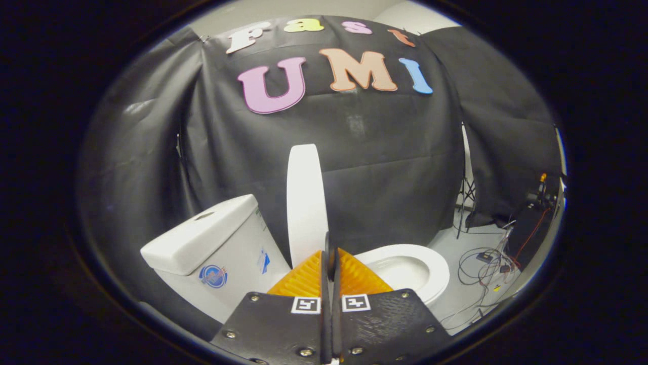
Operator: I'm trying to figure out if pixel (386, 244) or the bowl near (400, 271) is closer to the camera. Which?
Robot: bowl near (400, 271)
Operator: Check which of pixel (457, 259) and pixel (358, 303) is farther from the camera.
Robot: pixel (457, 259)
Operator: How far away from the viewer does the dark cloth wall near (395, 167) sit, in centimeters? Just the number.
Robot: 72.9
Operator: How far do you reckon the dark cloth wall near (395, 167) is from the bowl near (400, 271), in centimeters? Just the number.
Robot: 52.3
Operator: Give the depth of pixel (203, 120) relative to the camera. I need it in centimeters. Just the number.
Robot: 54.4
Operator: Which has the larger depth value, pixel (293, 112) or pixel (422, 150)?
Robot: pixel (422, 150)
Operator: Tell me how far into the scene pixel (258, 156) sits, measured from the camera. I need it in centimeters. Just the number.
Robot: 65.0
